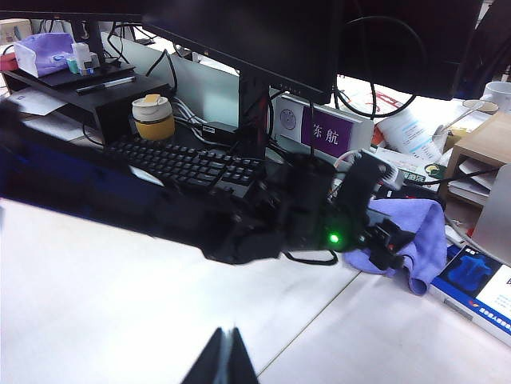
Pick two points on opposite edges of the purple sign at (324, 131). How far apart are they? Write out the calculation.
Physical size ≈ 7.3 cm
Endpoints: (318, 149), (331, 115)
Size in pixels = √((331 − 318)² + (149 − 115)²) = 36 px
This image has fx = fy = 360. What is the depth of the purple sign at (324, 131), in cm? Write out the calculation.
Distance = focal length × physical size / size in pixels = 360 × 7.3 / 36 = 73.0 cm
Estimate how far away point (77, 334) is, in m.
0.471
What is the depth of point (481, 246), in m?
0.572
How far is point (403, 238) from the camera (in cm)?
47.2
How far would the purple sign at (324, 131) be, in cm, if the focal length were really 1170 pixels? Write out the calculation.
Distance = focal length × physical size / size in pixels = 1170 × 7.3 / 36 = 237.2 cm
